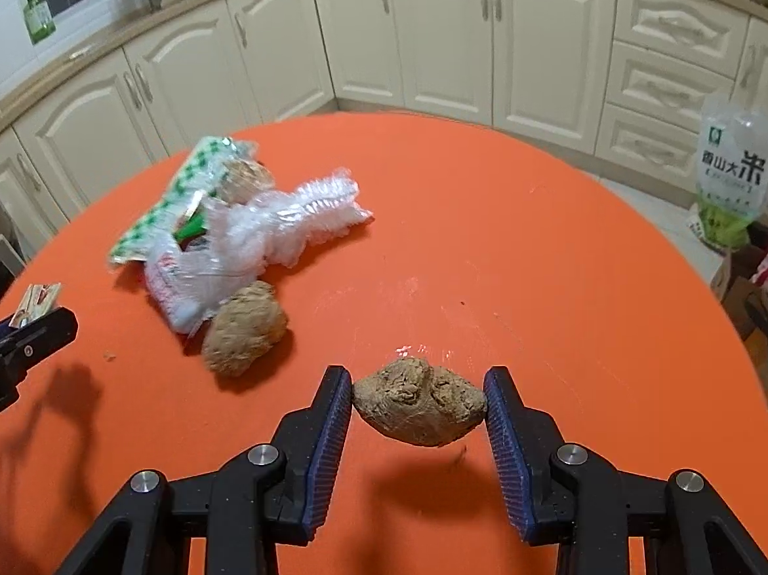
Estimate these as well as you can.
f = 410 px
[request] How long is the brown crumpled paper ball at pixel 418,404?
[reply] 37 millimeters.
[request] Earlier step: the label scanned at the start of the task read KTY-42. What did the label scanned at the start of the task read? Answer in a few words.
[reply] KTY-42
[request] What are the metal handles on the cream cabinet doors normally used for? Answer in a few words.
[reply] Pulling the doors open
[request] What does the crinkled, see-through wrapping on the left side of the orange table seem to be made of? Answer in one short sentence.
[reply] It seems to be made of thin, clear plastic.
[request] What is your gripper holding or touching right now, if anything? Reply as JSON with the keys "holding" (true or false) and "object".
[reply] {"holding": true, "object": "brown, rough, lumpy object"}
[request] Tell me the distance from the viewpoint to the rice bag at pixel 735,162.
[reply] 916 millimeters.
